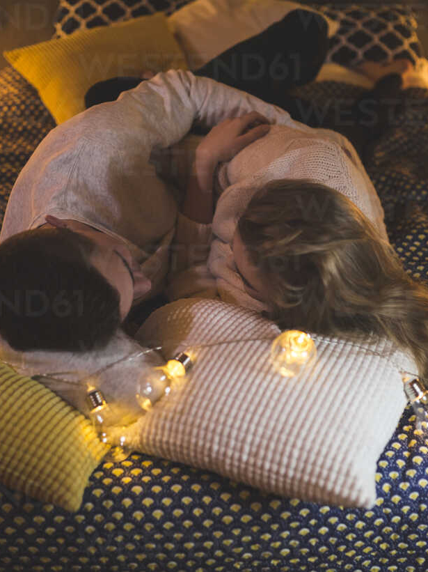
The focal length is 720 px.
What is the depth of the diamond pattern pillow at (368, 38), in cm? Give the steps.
Edge pixels: (314, 8), (421, 55)
Real size ≈ 40.6 cm
Size in pixels = √((421 − 314)² + (55 − 8)²) = 117 px
Depth = focal length × real size / size in pixels = 720 × 40.6 / 117 = 249.8 cm
